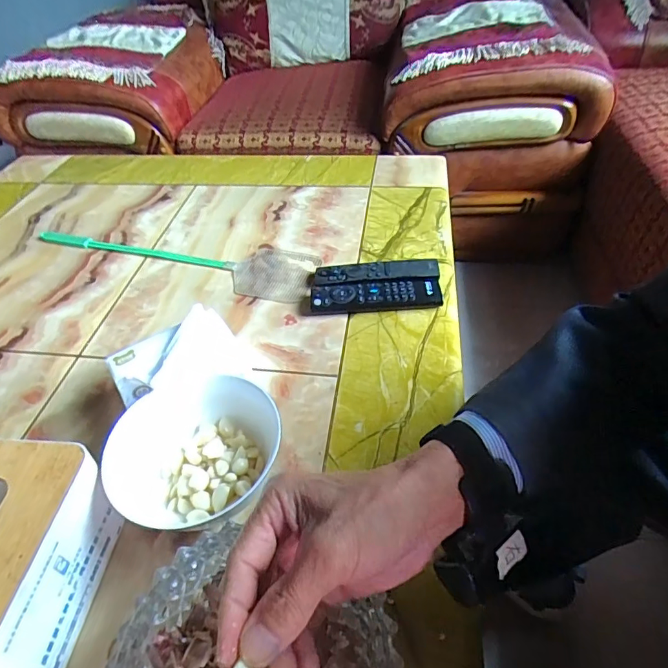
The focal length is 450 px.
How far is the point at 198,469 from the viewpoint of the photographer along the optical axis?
1.265 ft

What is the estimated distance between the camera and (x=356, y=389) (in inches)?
19.00

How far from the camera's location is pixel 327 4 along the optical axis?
136.1cm

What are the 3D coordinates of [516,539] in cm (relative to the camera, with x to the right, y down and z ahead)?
(11.7, 13.2, 29.1)

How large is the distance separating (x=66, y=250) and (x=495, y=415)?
2.277 ft

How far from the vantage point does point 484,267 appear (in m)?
1.364

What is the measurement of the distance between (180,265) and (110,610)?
44.4cm

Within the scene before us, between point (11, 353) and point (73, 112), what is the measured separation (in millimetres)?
931

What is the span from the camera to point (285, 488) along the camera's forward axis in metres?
0.260

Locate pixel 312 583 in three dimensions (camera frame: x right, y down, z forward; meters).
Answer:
(-0.010, 0.120, 0.219)

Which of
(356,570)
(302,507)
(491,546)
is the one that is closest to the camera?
(356,570)

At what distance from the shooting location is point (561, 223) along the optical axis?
123.0 centimetres

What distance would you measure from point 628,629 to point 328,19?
163.8cm

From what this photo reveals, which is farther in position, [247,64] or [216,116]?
[247,64]

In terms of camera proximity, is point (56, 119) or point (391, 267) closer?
point (391, 267)

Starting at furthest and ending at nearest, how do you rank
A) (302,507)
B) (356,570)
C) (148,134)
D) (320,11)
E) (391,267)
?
(320,11)
(148,134)
(391,267)
(302,507)
(356,570)

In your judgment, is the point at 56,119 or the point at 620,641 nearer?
the point at 620,641

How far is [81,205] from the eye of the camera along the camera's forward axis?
80.8 centimetres

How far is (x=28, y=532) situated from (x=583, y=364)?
0.389 m

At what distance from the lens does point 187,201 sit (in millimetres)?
790

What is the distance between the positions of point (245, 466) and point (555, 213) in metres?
1.157

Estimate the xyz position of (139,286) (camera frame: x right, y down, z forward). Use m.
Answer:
(-0.271, -0.066, 0.633)

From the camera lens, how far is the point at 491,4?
1.345 metres
